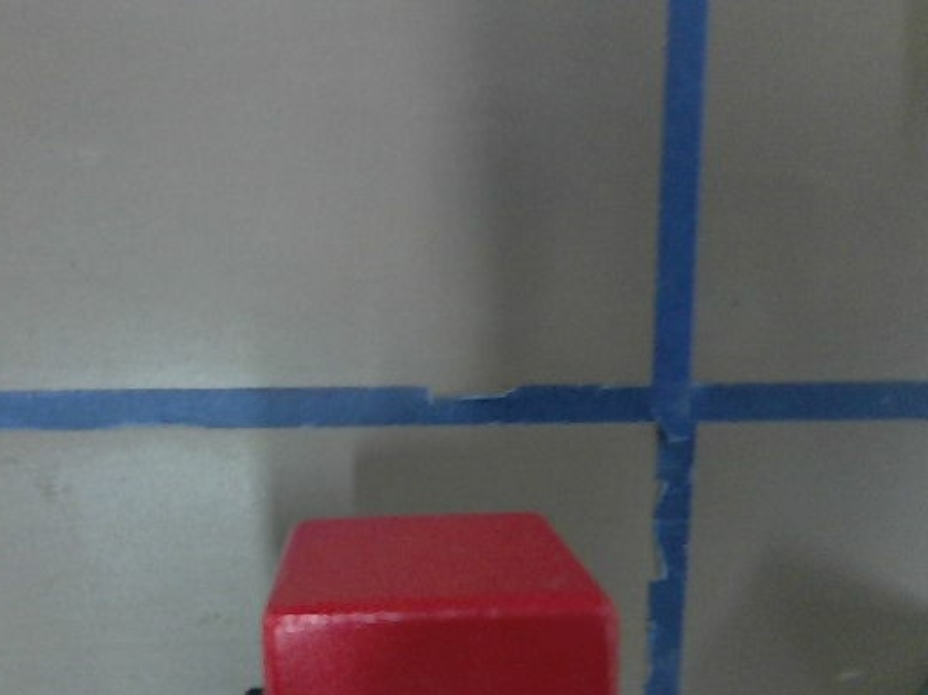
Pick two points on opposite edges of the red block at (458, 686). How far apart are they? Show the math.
Physical size ~ 4.7 cm
Endpoints: (267, 686), (615, 686)
Size in the image = 615 - 267 = 348 px
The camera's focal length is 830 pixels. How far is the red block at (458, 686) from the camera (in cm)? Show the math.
Depth = focal length * physical size / size in the image = 830 * 4.7 / 348 = 11.2 cm
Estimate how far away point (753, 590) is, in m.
0.219
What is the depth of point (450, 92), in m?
0.202
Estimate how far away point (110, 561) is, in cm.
21.5
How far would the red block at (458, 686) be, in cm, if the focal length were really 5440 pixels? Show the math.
Depth = focal length * physical size / size in the image = 5440 * 4.7 / 348 = 73.5 cm
